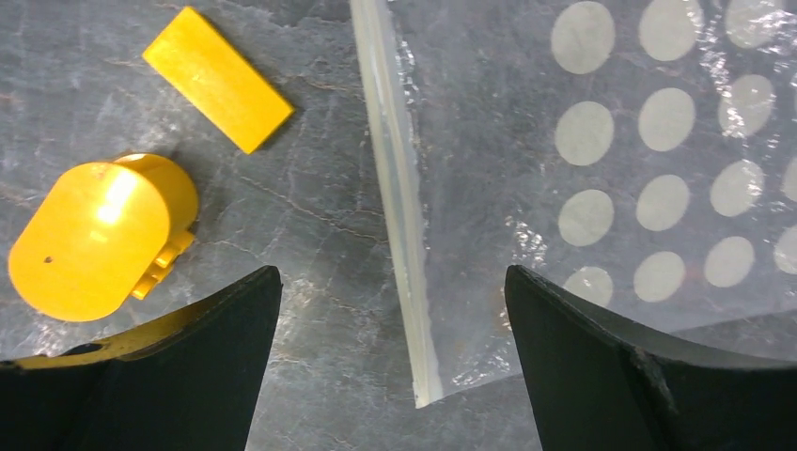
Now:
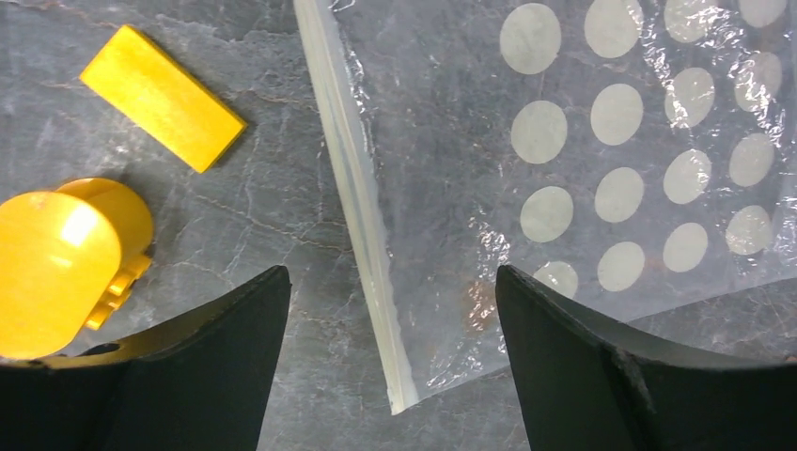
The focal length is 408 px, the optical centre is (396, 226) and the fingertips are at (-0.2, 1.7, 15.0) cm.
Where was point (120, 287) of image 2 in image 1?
[166, 260]
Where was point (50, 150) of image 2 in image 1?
[108, 125]
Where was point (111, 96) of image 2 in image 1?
[170, 75]
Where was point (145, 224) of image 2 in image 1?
[191, 201]
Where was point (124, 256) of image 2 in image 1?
[172, 230]
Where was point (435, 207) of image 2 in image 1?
[473, 203]
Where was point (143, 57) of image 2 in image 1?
[202, 39]
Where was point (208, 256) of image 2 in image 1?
[248, 236]
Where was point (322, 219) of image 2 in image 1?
[361, 208]
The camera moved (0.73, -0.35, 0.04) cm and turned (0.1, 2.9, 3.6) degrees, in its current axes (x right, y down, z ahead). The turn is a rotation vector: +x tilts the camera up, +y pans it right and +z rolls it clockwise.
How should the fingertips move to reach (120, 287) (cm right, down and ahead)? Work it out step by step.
Match in image 1: (166, 260)
Lens distortion: small
Corrected for the turn = (166, 260) rotated by (-0.1, -2.9, -3.6) degrees = (141, 277)
Parallax in x = 141 - 120 = 21 px
Pixels from centre = 141 - 396 = -255 px
Depth = (focal length × move right - pixels from centre × move ahead) / parallax = (408 × 0.73 - (-255) × 0.04) / 21 = (297.84 - (-10.2)) / 21 = 308.04 / 21 = 14.7 cm
Right of the camera ≈ -10.1 cm
Down from the camera ≈ 2.2 cm
From the fingertips = (right, down, depth) - fingertips = (-10.1, 2.2, 14.7) - (-0.2, 1.7, 15.0) = (-9.9, 0.5, -0.3) cm
Between the fingers? no
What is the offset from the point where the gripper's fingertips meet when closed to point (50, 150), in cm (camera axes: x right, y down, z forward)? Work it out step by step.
Match in image 1: (108, 125)
Lens distortion: small
Corrected for the turn = (108, 125) rotated by (-0.1, -2.9, -3.6) degrees = (70, 141)
Parallax in x = 70 - 50 = 20 px
Pixels from centre = 70 - 396 = -326 px
Depth = (focal length × move right - pixels from centre × move ahead) / parallax = (408 × 0.73 - (-326) × 0.04) / 20 = (297.84 - (-13.04)) / 20 = 310.88 / 20 = 15.5 cm
Right of the camera ≈ -13.3 cm
Down from the camera ≈ -3.0 cm
From the fingertips = (right, down, depth) - fingertips = (-13.3, -3.0, 15.5) - (-0.2, 1.7, 15.0) = (-13.1, -4.7, 0.5) cm
Between the fingers? no
